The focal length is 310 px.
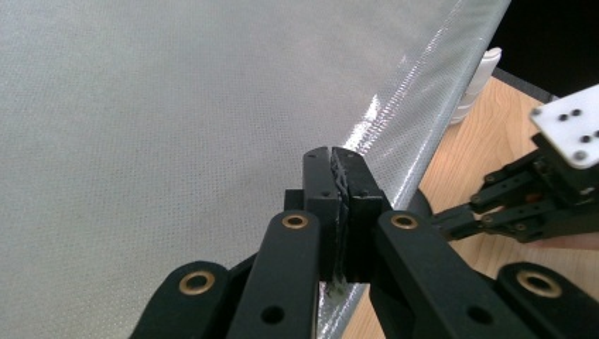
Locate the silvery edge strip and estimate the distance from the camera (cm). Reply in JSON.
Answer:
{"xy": [416, 112], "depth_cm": 13.6}

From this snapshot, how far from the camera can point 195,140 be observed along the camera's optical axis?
0.393 feet

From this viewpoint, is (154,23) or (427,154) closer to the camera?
(427,154)

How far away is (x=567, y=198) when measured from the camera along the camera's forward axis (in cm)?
21.9

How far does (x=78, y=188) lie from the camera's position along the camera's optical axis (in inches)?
4.14

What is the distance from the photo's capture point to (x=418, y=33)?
0.168 meters

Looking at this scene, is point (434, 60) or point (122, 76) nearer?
point (122, 76)

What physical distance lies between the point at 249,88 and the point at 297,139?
0.106ft

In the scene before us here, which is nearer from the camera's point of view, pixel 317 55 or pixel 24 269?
pixel 24 269

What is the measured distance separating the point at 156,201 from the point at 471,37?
0.575 feet

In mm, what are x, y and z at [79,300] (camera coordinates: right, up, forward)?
(-65, -38, 89)

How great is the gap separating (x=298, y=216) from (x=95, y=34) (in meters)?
0.133

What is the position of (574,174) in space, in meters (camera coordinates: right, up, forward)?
(0.190, -0.003, 0.210)

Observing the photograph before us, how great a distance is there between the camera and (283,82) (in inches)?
5.46

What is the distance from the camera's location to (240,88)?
134 millimetres

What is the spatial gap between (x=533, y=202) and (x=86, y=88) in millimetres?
296

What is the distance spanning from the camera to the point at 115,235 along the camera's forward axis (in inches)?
3.92

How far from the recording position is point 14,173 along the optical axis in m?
0.104
